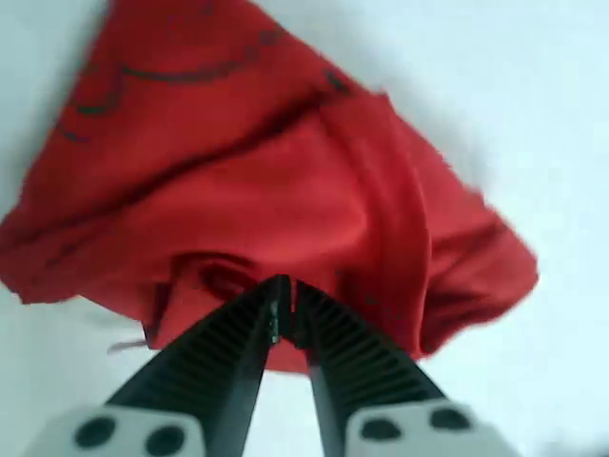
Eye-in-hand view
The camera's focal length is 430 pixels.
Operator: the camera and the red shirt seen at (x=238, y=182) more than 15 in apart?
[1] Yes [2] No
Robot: 2
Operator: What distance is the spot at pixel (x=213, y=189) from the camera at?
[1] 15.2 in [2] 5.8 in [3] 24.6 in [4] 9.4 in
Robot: 2
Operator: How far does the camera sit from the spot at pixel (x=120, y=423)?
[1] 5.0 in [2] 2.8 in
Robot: 2
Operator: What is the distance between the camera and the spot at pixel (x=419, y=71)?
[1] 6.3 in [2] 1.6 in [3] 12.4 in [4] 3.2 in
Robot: 1
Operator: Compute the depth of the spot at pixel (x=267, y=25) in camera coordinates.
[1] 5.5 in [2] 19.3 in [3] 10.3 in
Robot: 1
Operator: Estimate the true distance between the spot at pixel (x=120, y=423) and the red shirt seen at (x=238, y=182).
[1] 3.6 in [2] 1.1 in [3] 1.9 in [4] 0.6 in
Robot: 1
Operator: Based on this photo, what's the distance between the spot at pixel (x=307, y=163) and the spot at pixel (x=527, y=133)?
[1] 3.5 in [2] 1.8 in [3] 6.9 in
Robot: 1
